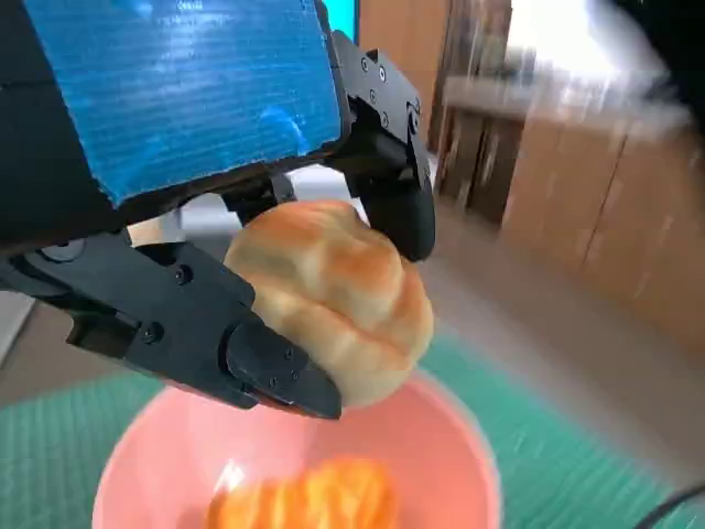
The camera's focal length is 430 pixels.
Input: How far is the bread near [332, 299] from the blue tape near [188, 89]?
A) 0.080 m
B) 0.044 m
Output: A
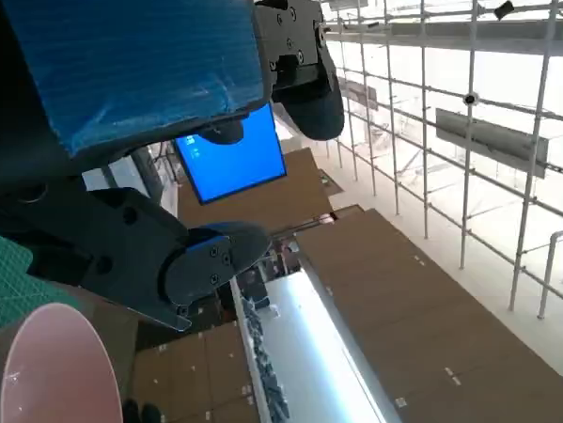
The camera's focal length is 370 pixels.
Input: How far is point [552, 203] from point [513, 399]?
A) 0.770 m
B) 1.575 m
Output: B
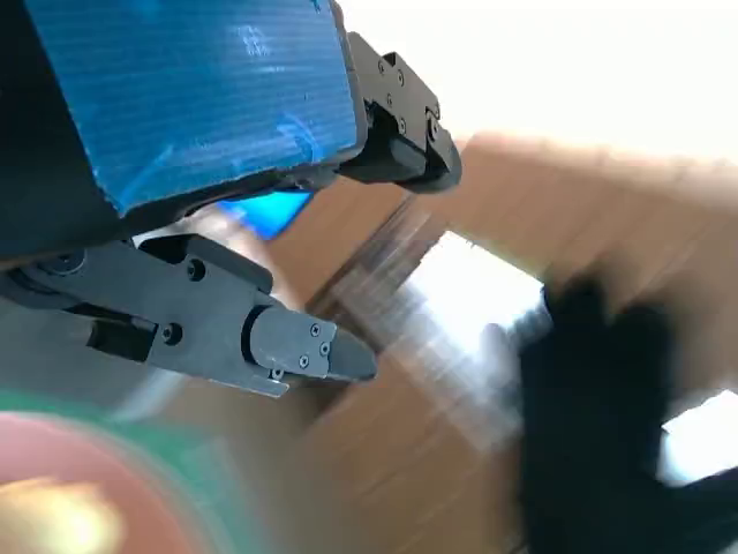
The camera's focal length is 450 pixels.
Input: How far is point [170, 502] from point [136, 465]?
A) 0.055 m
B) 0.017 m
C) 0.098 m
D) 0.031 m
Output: D
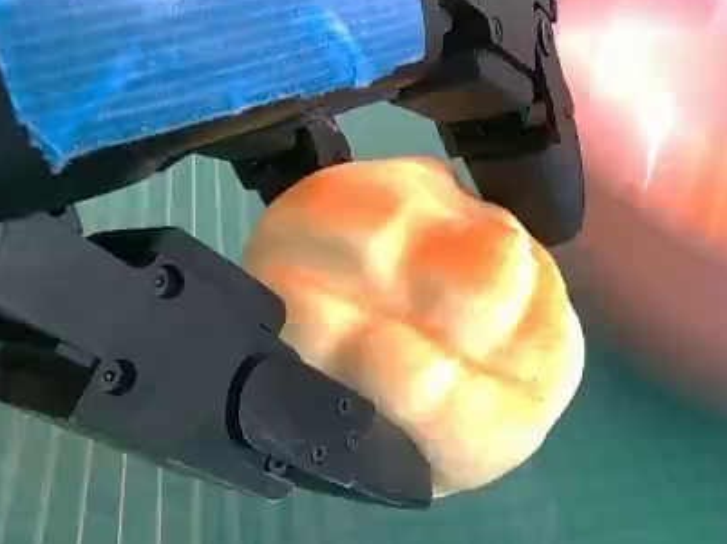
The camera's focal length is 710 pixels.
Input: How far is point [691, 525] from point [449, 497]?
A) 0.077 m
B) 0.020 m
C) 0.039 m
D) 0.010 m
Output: A
